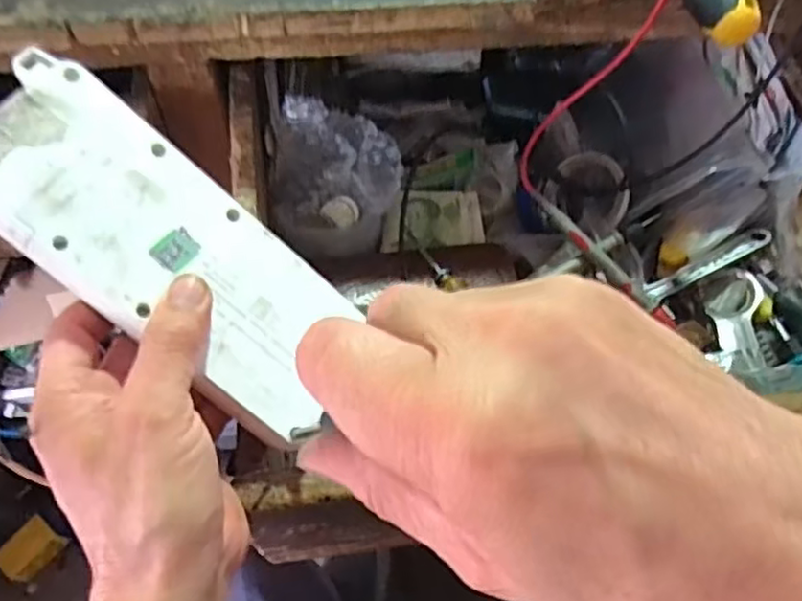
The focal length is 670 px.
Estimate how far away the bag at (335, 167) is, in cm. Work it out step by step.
Endpoints: (312, 96), (312, 258)
Actual size ≈ 11.0 cm
Apparent size = 258 − 96 = 162 px
Depth = focal length × actual size / apparent size = 670 × 11.0 / 162 = 45.5 cm
